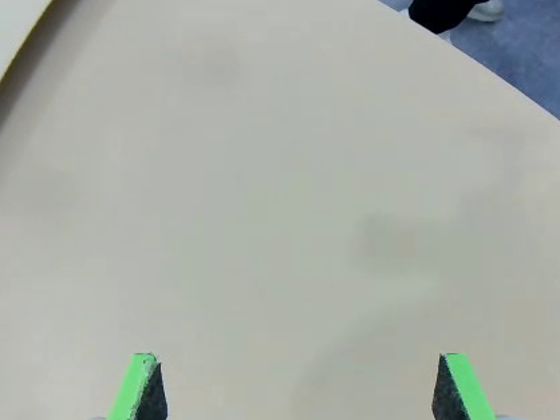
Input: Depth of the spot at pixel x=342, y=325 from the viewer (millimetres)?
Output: about 396mm
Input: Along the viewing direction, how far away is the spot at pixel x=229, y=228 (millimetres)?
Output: about 403mm
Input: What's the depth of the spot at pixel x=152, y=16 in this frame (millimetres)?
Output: about 422mm
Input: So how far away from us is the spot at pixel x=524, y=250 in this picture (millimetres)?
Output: about 411mm
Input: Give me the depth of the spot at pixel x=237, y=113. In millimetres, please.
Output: about 417mm
